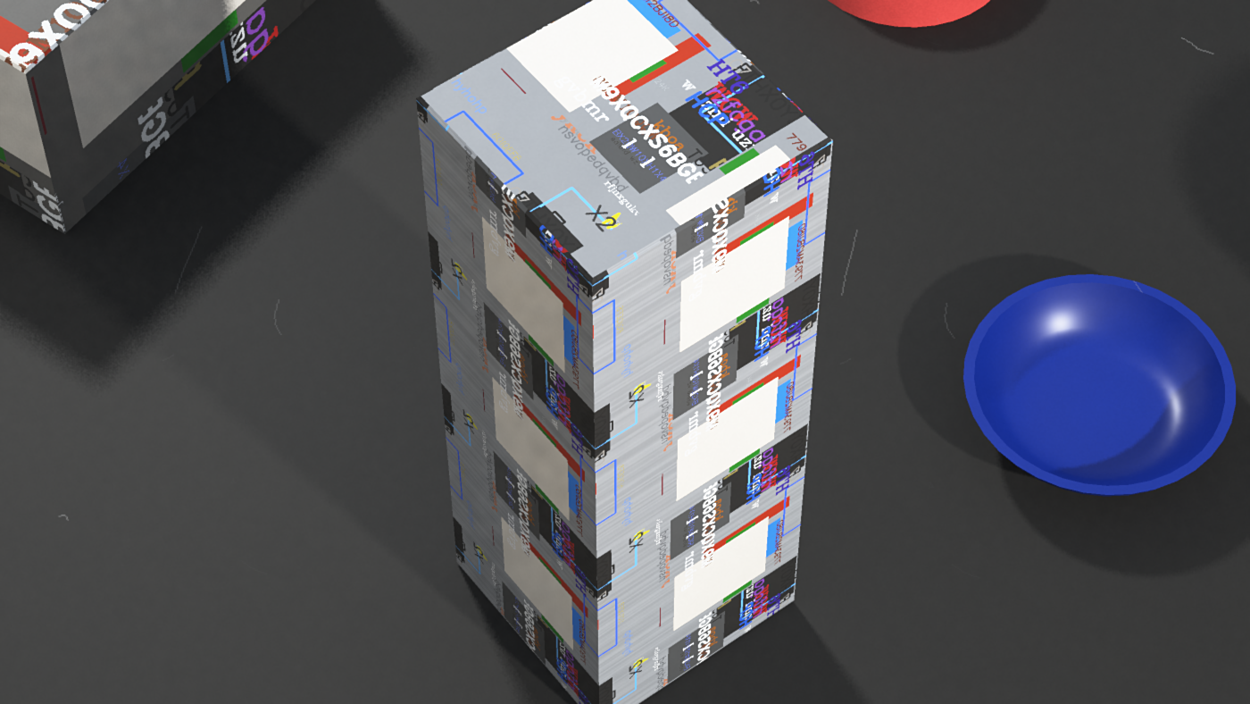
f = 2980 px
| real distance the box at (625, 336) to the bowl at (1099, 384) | 23.8 centimeters |
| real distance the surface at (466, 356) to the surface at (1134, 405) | 22.2 centimeters |
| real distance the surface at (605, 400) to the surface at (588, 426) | 1.1 centimeters |
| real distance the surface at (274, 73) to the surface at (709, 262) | 30.6 centimeters |
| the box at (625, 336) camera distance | 66.1 centimeters |
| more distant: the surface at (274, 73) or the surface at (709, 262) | the surface at (274, 73) |
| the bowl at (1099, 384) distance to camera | 85.6 centimeters |
